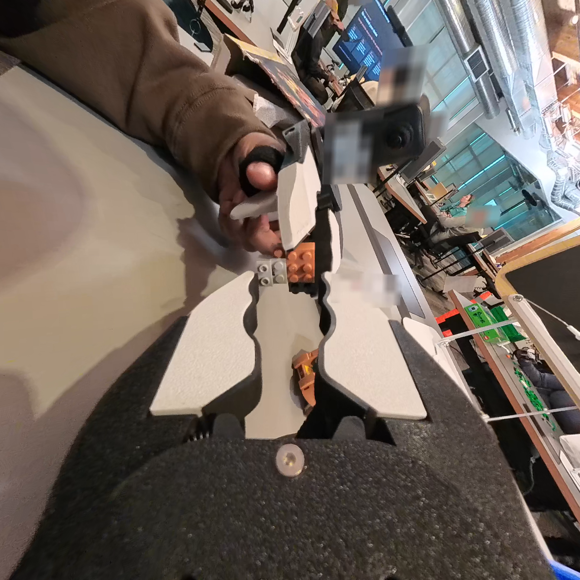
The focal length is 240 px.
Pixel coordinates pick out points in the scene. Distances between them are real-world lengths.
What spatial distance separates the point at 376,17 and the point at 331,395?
6.525 meters

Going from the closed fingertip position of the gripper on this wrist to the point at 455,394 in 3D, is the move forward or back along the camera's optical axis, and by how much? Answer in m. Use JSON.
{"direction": "back", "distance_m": 0.076}

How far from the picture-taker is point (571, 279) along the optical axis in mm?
401

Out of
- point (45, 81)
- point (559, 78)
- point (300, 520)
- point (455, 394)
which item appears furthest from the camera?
point (559, 78)

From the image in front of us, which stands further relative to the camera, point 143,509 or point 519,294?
point 519,294

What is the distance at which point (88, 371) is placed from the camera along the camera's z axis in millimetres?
141

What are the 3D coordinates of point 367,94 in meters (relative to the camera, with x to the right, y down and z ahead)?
(0.593, -1.498, 1.863)

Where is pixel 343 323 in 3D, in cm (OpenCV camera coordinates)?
(2.0, 1.3, 9.2)

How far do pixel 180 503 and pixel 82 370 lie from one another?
0.138 metres

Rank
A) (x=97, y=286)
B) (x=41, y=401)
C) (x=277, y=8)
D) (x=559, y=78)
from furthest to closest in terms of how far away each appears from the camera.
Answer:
(x=559, y=78), (x=277, y=8), (x=97, y=286), (x=41, y=401)

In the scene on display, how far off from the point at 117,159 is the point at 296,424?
29.2 cm

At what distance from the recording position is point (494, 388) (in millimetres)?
1454

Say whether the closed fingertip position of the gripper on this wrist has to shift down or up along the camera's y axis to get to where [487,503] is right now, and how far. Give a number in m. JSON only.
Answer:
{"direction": "down", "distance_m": 0.050}

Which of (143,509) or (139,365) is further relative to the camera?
(139,365)

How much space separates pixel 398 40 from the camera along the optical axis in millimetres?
4521

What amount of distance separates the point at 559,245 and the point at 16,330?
2.301 feet

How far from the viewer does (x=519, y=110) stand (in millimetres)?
4857

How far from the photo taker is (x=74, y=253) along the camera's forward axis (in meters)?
0.166

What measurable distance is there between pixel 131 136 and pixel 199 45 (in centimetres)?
52.2

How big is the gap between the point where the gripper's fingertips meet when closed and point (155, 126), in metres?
0.233

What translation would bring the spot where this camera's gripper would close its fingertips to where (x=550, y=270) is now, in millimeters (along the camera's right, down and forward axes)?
(453, -26, 278)

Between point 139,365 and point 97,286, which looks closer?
point 139,365

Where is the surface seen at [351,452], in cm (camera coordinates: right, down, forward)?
(1.3, 3.4, 5.2)

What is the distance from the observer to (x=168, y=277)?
0.202 metres

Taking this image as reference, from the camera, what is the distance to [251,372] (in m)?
0.072

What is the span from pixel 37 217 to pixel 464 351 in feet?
6.524

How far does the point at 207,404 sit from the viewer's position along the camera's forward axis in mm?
64
